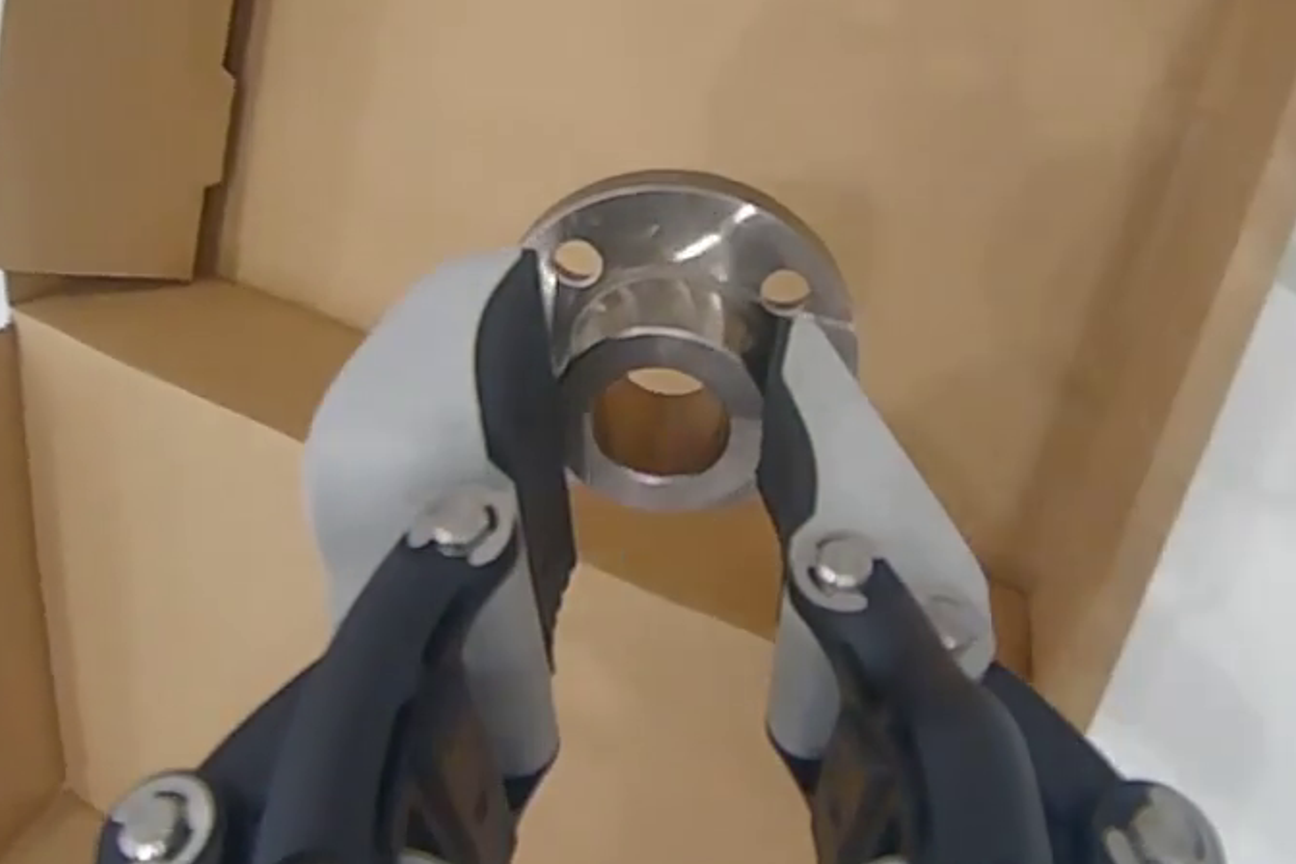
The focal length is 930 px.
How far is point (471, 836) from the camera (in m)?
0.088
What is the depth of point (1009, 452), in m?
0.234
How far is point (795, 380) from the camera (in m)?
0.115
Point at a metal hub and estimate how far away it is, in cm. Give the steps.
Position in the image: (668, 274)
Endpoints: (669, 174), (732, 501)
Size in pixels = sqrt((732 - 669)**2 + (501 - 174)**2) = 333 px
True size ~ 4.9 cm
Depth = focal length * true size / size in pixels = 930 * 4.9 / 333 = 13.7 cm
